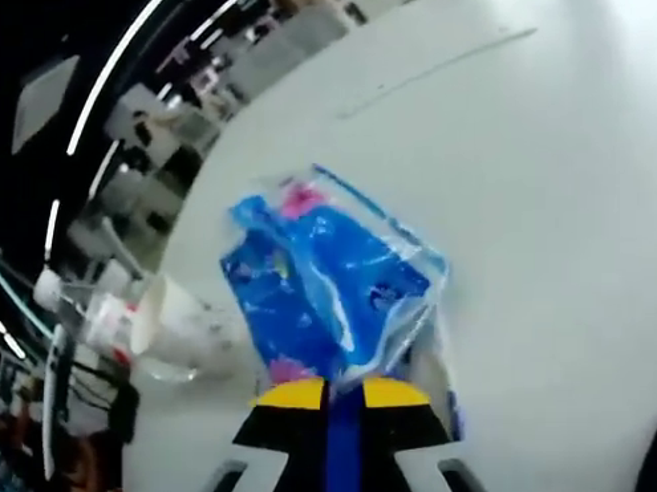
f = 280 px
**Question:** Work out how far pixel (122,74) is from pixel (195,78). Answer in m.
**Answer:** Approximately 1.234 meters.

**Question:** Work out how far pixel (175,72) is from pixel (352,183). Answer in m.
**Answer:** Approximately 3.645 meters.

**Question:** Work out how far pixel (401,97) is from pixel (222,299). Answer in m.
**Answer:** Approximately 0.290 meters.

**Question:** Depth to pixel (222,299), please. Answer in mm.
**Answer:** Approximately 274 millimeters.

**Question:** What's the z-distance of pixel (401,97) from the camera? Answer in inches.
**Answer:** Approximately 10.8 inches.

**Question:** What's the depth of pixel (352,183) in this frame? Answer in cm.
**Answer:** Approximately 23.9 centimeters.

